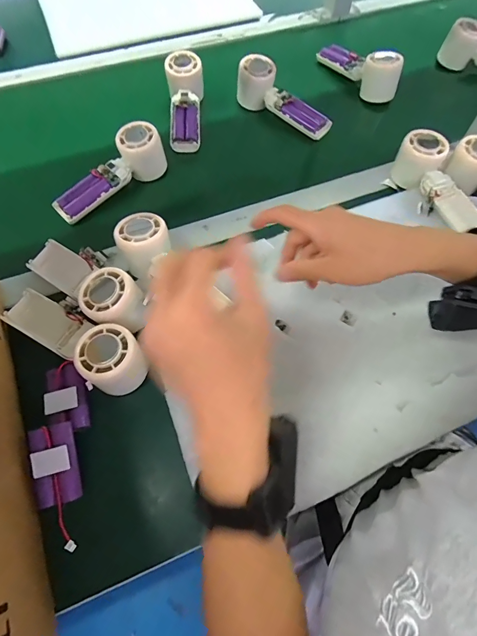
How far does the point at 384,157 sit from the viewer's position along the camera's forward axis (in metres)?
0.63

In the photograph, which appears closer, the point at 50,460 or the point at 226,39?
the point at 50,460

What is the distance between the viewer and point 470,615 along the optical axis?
6.41 inches

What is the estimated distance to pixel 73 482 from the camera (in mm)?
300

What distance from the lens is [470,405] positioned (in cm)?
33.8

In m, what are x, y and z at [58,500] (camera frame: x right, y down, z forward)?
(-0.152, 0.153, 0.294)

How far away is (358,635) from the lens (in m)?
0.21

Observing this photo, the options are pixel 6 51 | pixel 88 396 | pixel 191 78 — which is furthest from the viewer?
pixel 6 51

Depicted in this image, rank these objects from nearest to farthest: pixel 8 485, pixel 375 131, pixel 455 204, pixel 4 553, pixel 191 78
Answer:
pixel 4 553
pixel 8 485
pixel 455 204
pixel 191 78
pixel 375 131

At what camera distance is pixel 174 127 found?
0.51 m

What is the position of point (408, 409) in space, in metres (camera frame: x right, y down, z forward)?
(0.160, 0.086, 0.328)

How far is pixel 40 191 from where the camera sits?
1.926 ft

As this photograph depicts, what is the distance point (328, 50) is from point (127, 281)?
0.56 metres

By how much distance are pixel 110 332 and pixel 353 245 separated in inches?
9.17

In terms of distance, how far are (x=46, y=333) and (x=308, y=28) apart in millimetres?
751

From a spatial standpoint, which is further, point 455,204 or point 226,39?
point 226,39

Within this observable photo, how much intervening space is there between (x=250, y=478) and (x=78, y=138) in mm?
910

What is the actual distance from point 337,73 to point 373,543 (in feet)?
2.25

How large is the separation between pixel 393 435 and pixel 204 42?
2.384 ft

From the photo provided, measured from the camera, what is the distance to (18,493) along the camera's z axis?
280mm

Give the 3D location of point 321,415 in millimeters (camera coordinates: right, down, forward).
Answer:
(79, 94, 335)

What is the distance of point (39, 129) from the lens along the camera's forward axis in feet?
2.64

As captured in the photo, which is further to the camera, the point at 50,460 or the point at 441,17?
the point at 441,17
